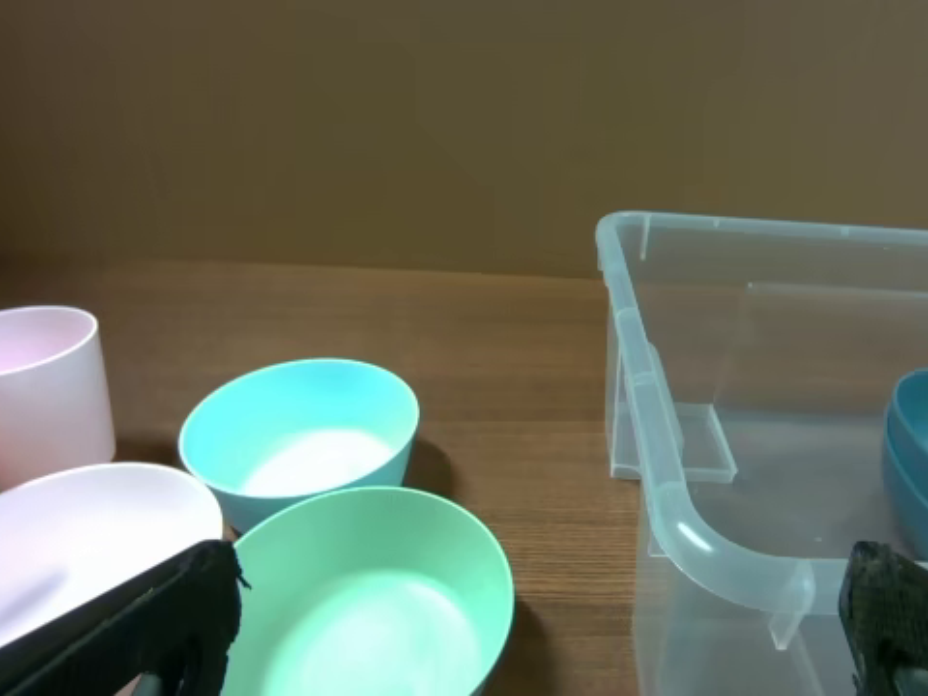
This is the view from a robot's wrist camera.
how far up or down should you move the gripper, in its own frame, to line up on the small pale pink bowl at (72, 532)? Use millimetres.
You'd move 129 millimetres down.
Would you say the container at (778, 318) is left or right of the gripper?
I'm going with right.
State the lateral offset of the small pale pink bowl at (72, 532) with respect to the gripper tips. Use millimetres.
My estimate is 217 millimetres to the left.
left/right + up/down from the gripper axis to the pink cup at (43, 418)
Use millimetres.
In the gripper frame, pointing the fingers straight at the pink cup at (43, 418) calls for a shift of 245 millimetres to the left and 92 millimetres down.
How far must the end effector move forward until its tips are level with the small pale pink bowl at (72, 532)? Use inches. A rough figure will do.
Still 6 inches.
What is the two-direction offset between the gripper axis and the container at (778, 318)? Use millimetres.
You'd move 147 millimetres to the right and 84 millimetres down.
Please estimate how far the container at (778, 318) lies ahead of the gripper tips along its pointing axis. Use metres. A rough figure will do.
Close to 0.29 metres.
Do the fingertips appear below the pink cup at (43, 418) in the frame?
Yes.
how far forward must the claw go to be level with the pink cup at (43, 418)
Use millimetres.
186 millimetres ahead.
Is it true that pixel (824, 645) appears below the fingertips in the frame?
Yes.
